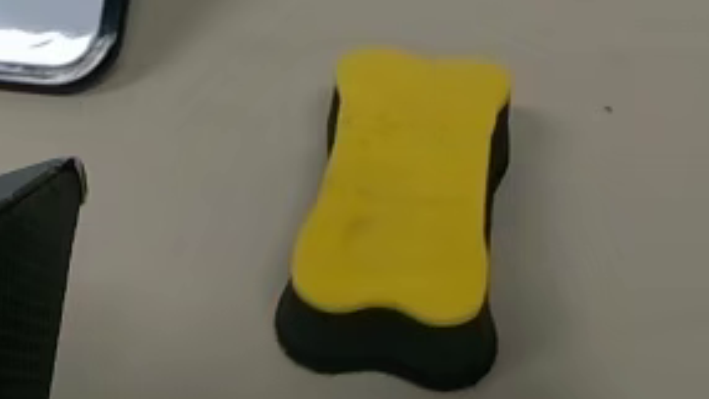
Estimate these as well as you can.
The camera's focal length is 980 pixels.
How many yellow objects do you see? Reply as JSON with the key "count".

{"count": 1}

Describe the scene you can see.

A yellow and black eraser with wavy ends lies on a plain greyish surface. Part of a shiny, dark-rimmed object shows in the top left corner, and part of a dark, angular object shows at the left edge.

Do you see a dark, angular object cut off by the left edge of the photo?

Yes, a dark, angular object is partly visible at the left edge.

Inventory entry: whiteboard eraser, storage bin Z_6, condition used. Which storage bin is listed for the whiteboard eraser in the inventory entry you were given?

Bin Z_6

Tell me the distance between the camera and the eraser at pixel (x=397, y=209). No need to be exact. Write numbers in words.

One hundred sixty-six millimetres.

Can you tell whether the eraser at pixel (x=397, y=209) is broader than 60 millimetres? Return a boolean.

False

